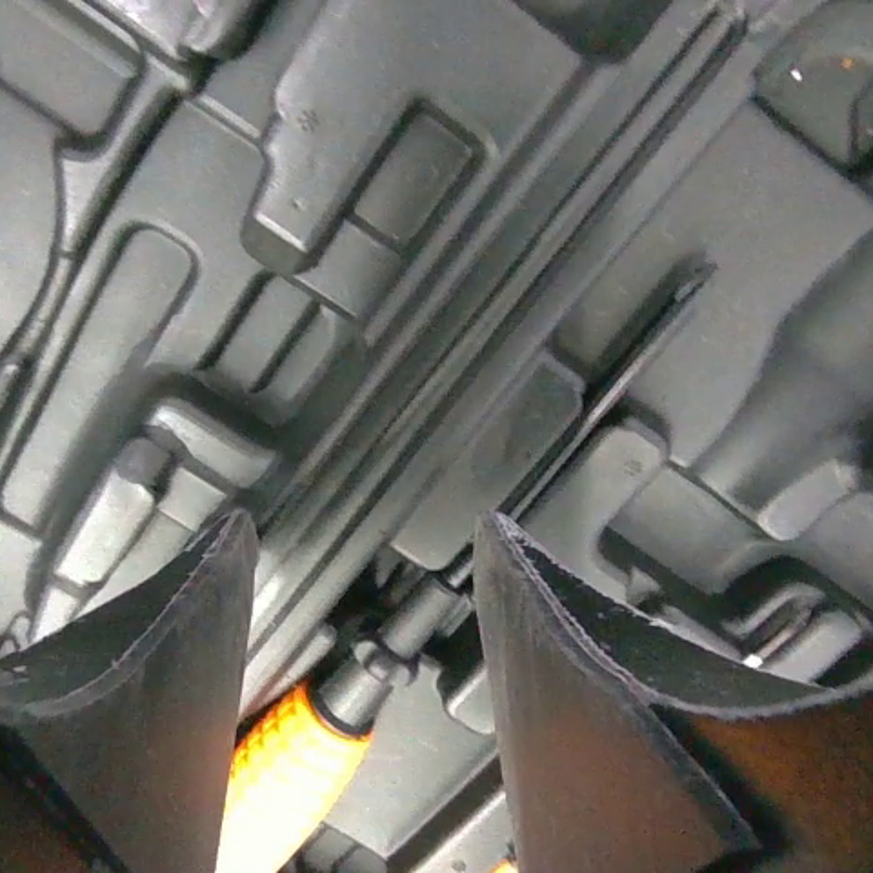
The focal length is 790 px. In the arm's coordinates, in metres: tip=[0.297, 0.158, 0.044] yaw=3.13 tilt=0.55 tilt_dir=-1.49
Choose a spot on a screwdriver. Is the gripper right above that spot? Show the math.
Screwdriver: at (302, 750)
Going straight down, the gripper lands at: (368, 506)
Error right in the image: about -0.014 m
Error up in the image: about -0.059 m
Image right, in the arm's axes = (cos(yaw), sin(yaw)) = (cos(3.13), sin(3.13)) = (-1.000, 0.012)
Image up, in the arm's axes = (-sin(yaw), cos(yaw)) = (-0.012, -1.000)
Move = error right * image right + error up * image up = -0.014 * (-1.000, 0.012) + (-0.059) * (-0.012, -1.000) = (0.015, 0.059) m
Target = tip + move = (0.297, 0.158) + (0.015, 0.059) = (0.312, 0.217) m
Length of the move = sqrt(0.015^2 + 0.059^2) = 0.061 m
Lined up (within 0.02 m)? 0.061 >= 0.02, so no
